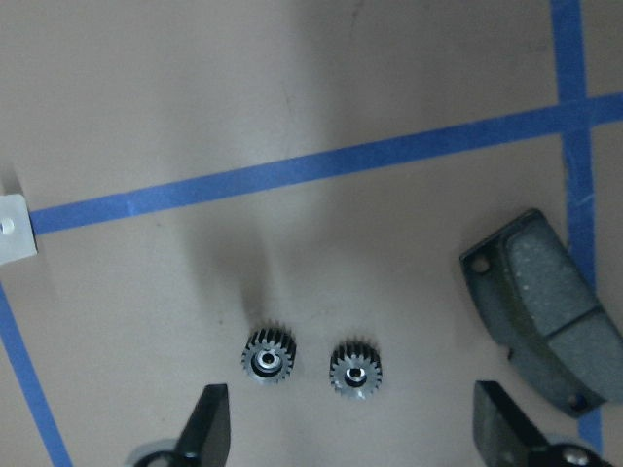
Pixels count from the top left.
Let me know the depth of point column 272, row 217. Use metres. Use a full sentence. Point column 272, row 217 has a depth from the camera of 0.193m.
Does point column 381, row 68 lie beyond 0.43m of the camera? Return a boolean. False
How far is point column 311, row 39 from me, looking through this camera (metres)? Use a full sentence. Seen from the camera, point column 311, row 39 lies at a depth of 0.174m.
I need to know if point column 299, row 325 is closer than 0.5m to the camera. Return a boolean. True
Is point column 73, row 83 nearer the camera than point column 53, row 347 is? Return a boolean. True
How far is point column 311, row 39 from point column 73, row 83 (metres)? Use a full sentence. Measured in 3D, the distance from point column 311, row 39 to point column 73, row 83 is 0.097m.
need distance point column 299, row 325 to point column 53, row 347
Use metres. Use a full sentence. In the real scene, point column 299, row 325 and point column 53, row 347 are separated by 0.115m, point to point.
